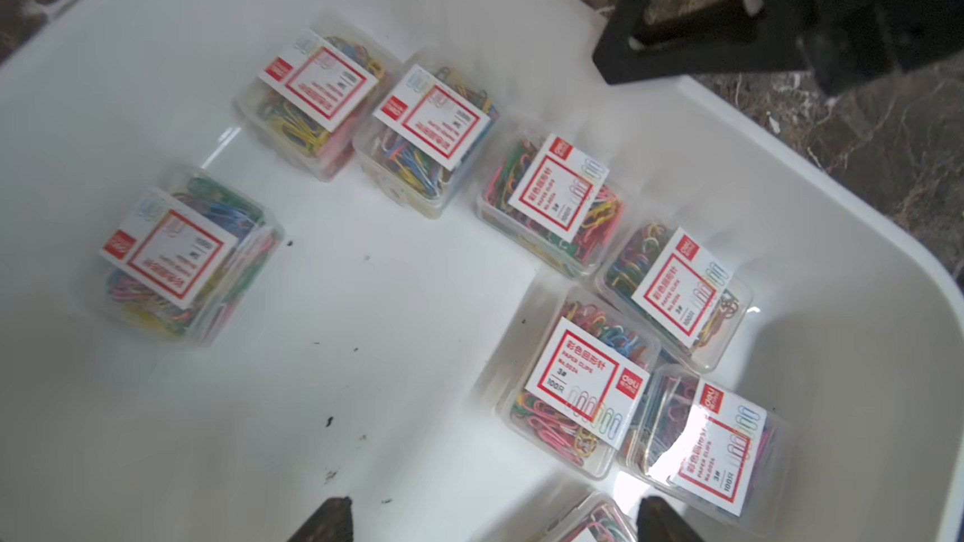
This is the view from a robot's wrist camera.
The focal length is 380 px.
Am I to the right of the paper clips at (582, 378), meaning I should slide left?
No.
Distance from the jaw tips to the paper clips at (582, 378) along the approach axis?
2.9 in.
